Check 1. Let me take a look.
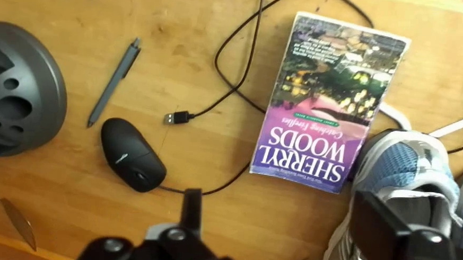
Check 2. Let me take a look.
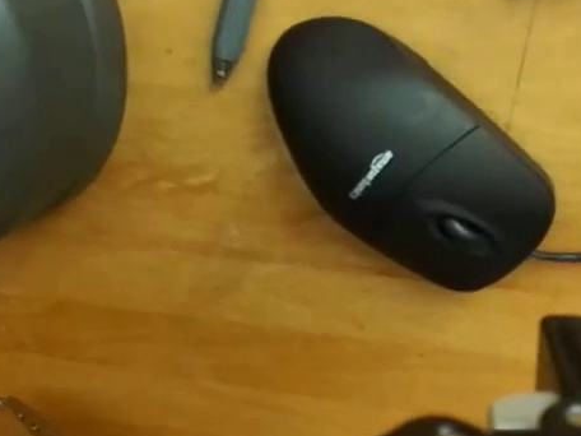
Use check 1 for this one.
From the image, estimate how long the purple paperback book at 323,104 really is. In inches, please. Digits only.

6.7

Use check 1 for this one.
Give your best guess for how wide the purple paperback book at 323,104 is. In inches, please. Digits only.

4.1

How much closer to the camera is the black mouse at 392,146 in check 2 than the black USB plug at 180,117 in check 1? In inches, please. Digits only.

7.3

